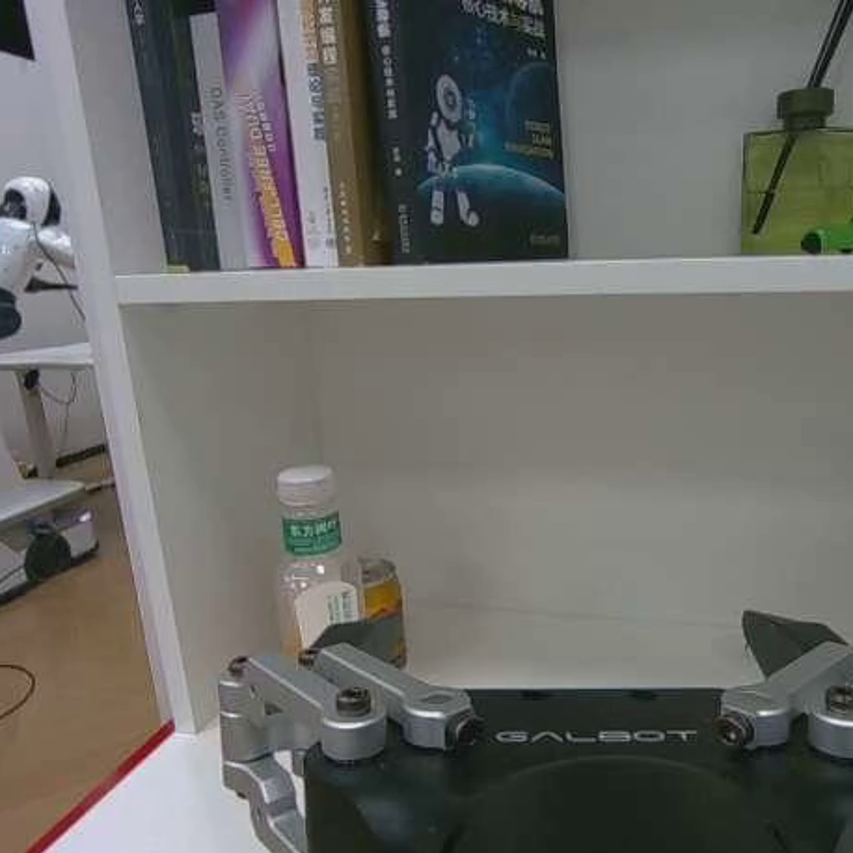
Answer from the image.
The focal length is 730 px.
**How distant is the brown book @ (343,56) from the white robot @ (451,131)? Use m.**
0.082 m

